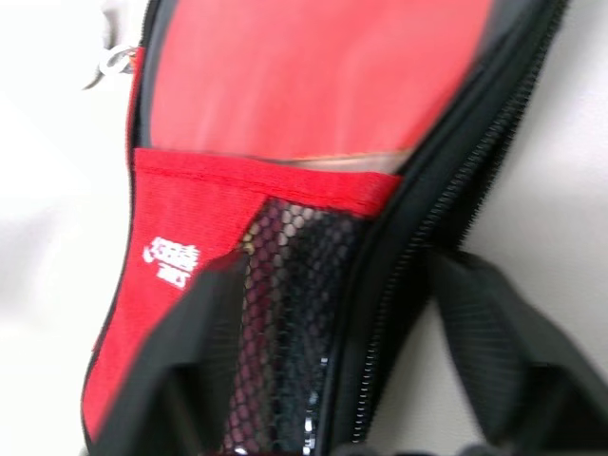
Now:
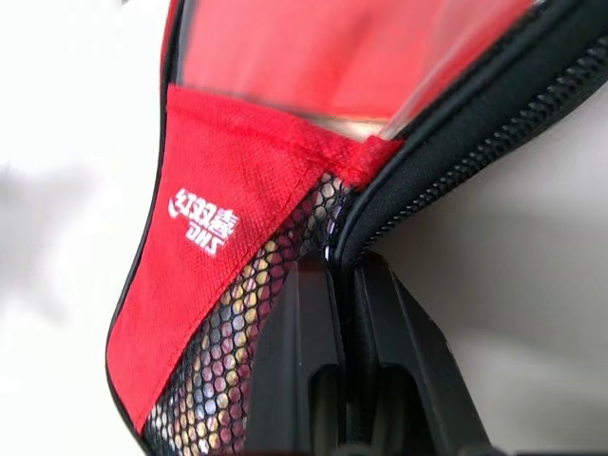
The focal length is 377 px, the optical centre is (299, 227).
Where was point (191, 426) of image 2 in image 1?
out of view
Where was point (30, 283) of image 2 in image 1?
out of view
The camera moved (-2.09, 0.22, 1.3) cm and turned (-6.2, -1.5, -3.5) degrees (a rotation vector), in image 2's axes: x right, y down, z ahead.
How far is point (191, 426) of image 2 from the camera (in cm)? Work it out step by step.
Same point in image 1: out of view, so can't triangulate
Depth ≈ 10.4 cm
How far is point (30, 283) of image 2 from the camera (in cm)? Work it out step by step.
Same point in image 1: out of view, so can't triangulate
Depth ≈ 27.3 cm
